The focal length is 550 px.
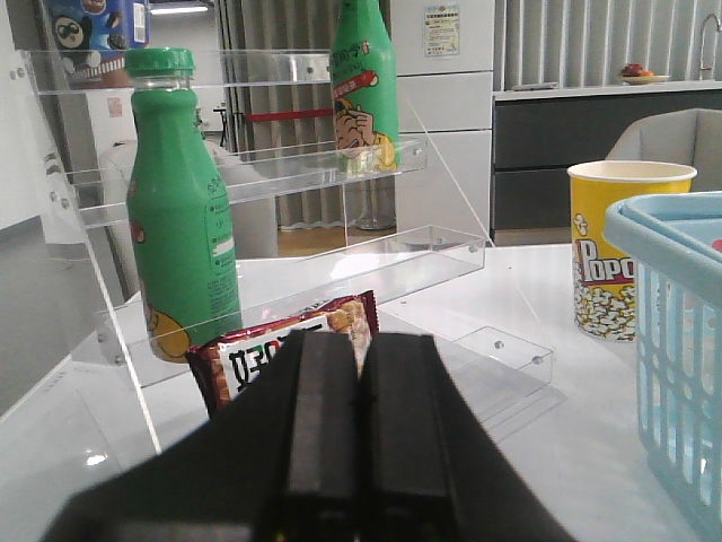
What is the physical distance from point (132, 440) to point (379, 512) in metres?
0.464

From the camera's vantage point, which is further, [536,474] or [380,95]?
[380,95]

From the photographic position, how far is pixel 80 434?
0.484 m

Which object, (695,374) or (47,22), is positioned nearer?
(695,374)

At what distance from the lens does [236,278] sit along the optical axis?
0.397 m

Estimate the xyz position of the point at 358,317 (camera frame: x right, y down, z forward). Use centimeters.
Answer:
(-0.3, 5.3, 40.3)

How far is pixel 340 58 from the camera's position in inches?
20.87

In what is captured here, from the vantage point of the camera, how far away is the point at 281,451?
0.072 meters

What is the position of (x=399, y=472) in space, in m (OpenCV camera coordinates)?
(0.005, 0.028, 0.069)

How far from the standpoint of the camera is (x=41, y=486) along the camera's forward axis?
41.9 centimetres

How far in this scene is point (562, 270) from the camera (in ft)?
2.676

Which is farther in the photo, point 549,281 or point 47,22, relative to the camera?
point 549,281

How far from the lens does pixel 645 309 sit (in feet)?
1.220

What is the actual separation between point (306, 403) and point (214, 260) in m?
0.301

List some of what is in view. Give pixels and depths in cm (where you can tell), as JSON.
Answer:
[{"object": "maroon snack bag", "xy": [249, 359], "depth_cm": 35.2}, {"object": "popcorn cup", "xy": [600, 237]}]

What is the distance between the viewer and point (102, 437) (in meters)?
0.477

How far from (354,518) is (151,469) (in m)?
0.025

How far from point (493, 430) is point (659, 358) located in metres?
0.147
